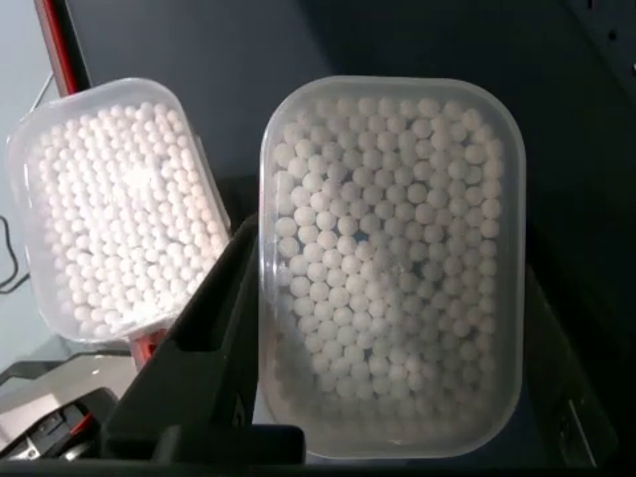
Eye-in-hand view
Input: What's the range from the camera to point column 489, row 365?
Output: 97 millimetres
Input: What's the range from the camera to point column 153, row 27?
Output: 275 millimetres
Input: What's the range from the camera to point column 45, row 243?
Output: 147 millimetres
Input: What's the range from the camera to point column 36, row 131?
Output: 154 millimetres
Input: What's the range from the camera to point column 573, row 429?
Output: 75 millimetres
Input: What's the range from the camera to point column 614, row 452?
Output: 62 millimetres
